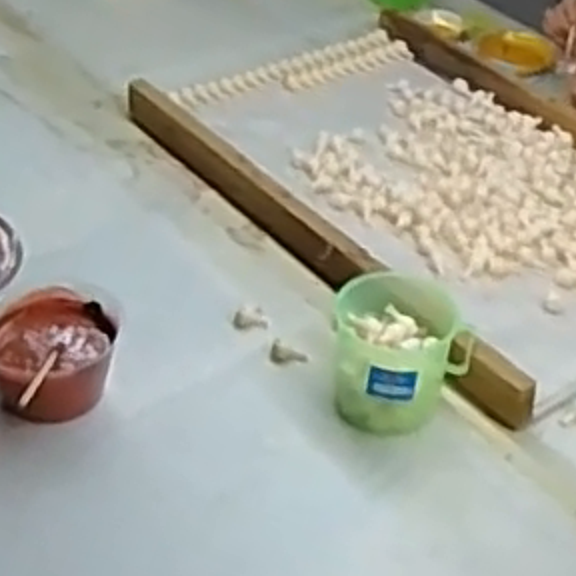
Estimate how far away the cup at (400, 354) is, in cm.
93.7
